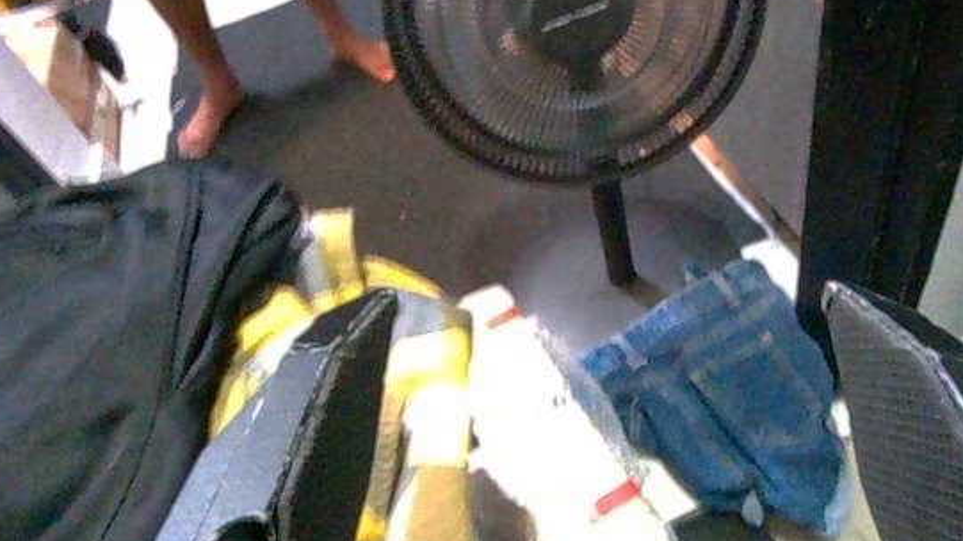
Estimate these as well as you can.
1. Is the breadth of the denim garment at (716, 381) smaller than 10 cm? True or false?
False.
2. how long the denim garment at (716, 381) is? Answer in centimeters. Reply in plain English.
The longest measurement of the denim garment at (716, 381) is around 29.4 cm.
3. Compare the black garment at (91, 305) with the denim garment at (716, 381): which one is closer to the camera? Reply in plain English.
Of the black garment at (91, 305) and the denim garment at (716, 381), the lower depth value goes to the black garment.
